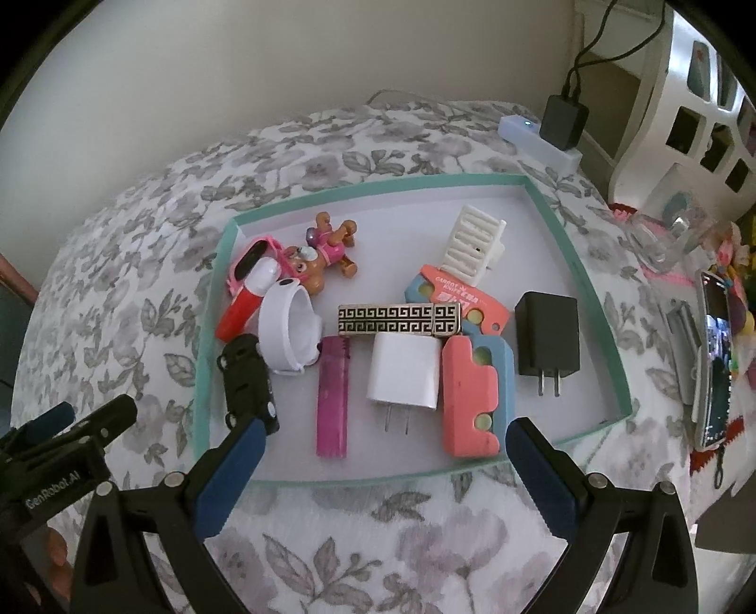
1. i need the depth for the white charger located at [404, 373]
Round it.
17 centimetres
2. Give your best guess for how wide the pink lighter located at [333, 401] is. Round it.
2 centimetres
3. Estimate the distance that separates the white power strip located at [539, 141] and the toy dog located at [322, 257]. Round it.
31 centimetres
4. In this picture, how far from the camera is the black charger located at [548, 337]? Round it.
16 centimetres
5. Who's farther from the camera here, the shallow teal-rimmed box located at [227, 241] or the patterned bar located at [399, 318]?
The shallow teal-rimmed box
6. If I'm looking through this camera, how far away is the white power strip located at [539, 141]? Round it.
27 centimetres
